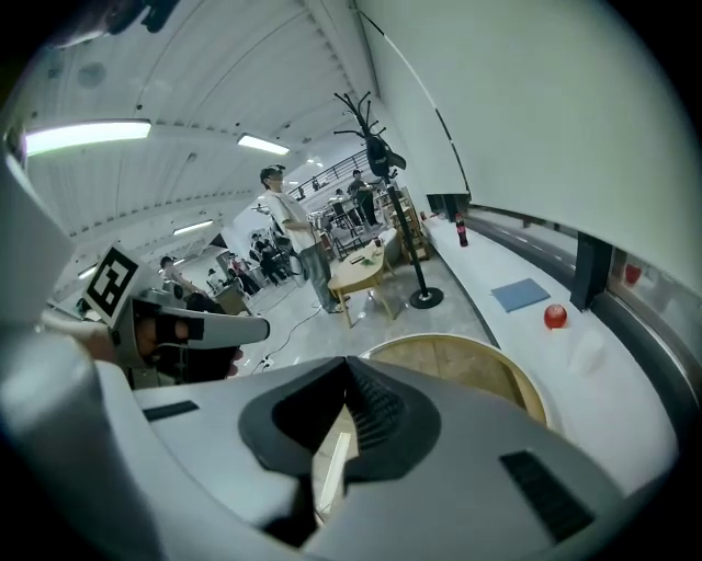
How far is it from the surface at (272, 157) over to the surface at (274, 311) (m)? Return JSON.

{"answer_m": 3.30}

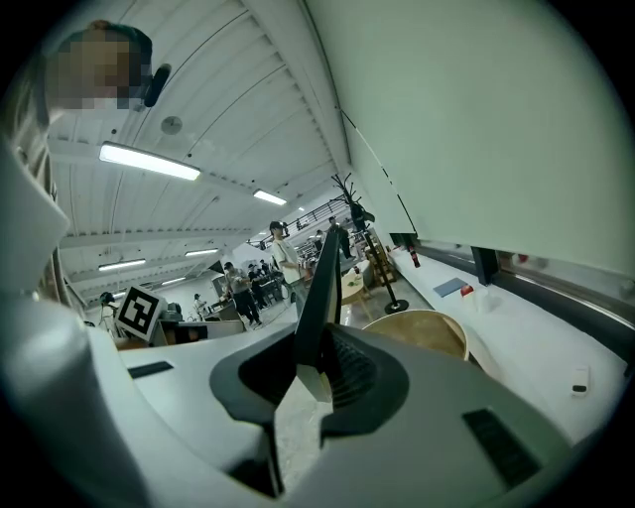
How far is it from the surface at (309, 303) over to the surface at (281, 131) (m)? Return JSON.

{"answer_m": 2.65}

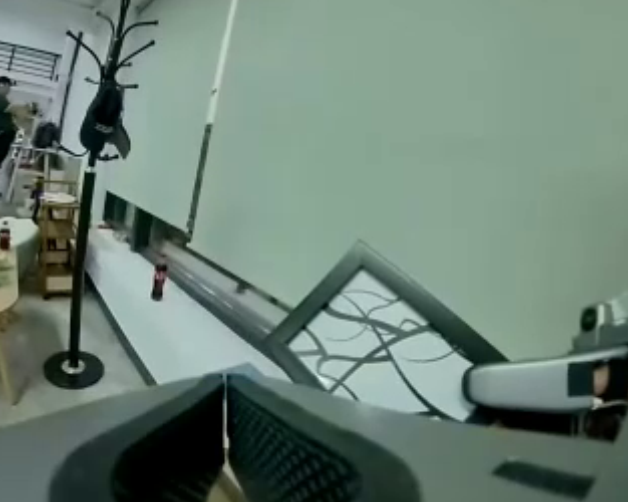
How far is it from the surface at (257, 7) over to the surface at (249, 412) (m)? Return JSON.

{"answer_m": 1.54}

